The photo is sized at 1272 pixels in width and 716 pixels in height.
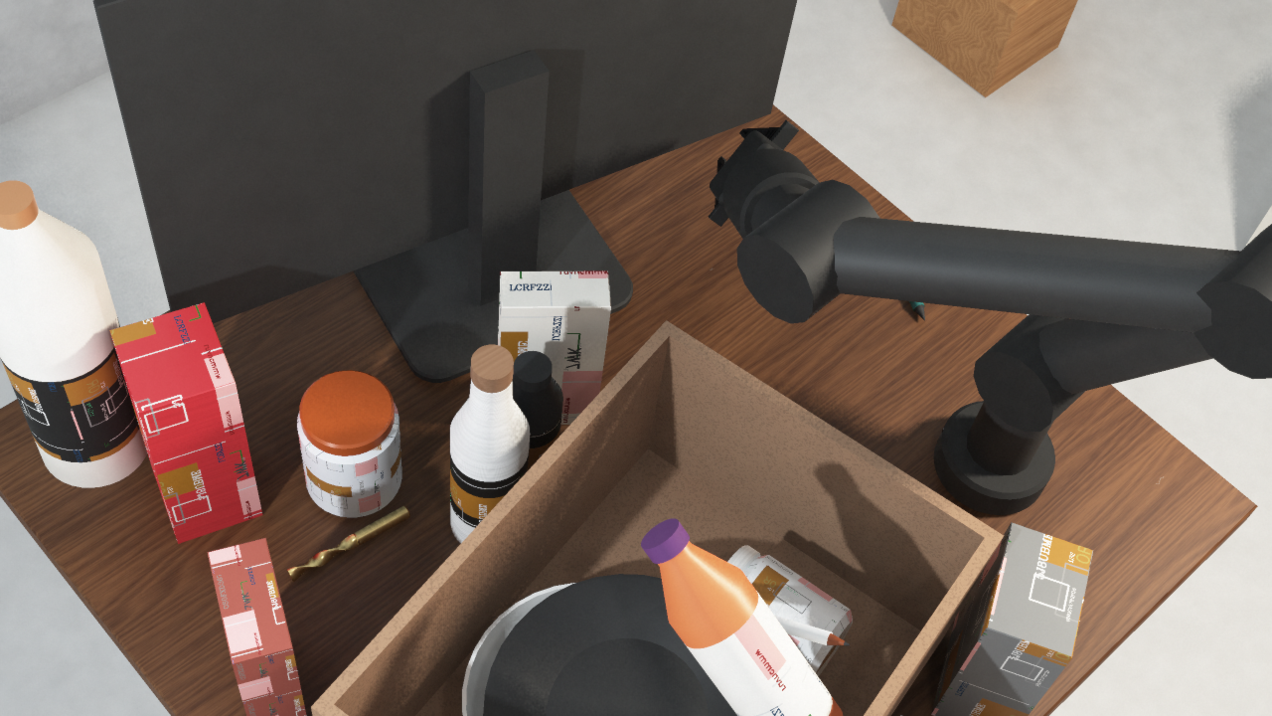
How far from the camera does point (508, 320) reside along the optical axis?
1.234 meters

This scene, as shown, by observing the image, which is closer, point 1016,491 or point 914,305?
point 1016,491

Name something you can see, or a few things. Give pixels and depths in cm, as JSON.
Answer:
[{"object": "monitor", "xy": [413, 140], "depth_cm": 123.8}]

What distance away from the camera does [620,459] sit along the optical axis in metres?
1.300

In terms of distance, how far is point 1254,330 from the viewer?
101.7cm

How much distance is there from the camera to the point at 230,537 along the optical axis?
1277 millimetres

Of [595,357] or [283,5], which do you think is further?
[595,357]

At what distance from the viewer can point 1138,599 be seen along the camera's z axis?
132.2 cm

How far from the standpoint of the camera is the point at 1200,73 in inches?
117.32

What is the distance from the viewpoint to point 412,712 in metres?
1.193

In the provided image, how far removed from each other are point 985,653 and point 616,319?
1.533 ft

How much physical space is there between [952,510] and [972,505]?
0.201 meters

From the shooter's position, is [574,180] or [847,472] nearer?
[847,472]

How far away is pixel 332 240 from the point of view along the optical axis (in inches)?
50.41

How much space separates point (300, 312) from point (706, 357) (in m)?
0.403

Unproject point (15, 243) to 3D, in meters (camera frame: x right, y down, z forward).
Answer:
(-0.419, -0.078, 1.073)

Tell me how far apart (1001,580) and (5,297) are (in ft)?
2.378

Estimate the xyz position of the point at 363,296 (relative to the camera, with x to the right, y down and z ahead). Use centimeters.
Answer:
(-24.4, -5.5, 142.4)
